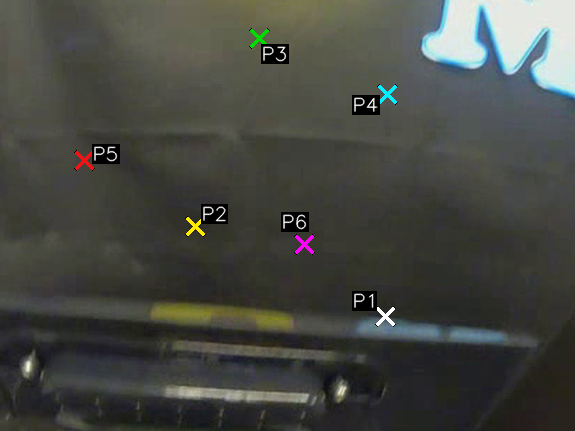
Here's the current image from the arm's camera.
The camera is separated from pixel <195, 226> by 0.686 m.
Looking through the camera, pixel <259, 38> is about 0.612 m away.
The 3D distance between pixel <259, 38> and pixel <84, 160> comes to 0.311 m.
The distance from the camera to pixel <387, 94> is 0.680 m.
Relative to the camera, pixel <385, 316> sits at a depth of 0.836 m.
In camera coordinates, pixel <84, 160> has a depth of 0.594 m.
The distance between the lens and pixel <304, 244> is 0.743 m.
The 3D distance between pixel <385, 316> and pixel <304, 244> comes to 0.245 m.
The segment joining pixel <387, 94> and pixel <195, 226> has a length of 0.375 m.
